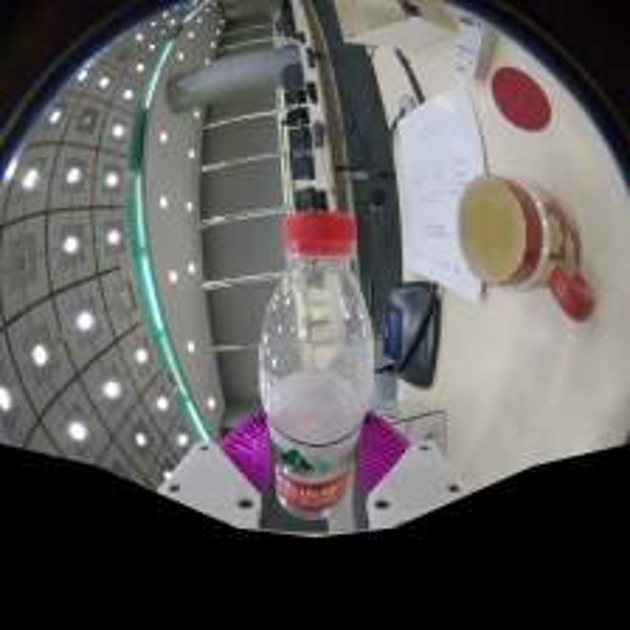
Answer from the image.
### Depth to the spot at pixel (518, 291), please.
14 cm.

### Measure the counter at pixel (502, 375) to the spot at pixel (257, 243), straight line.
501 cm.

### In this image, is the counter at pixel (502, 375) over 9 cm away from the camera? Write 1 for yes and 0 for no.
1

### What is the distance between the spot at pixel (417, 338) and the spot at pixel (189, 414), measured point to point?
395 cm.

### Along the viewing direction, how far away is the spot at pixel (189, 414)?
329 cm.

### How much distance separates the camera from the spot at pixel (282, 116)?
430 cm.

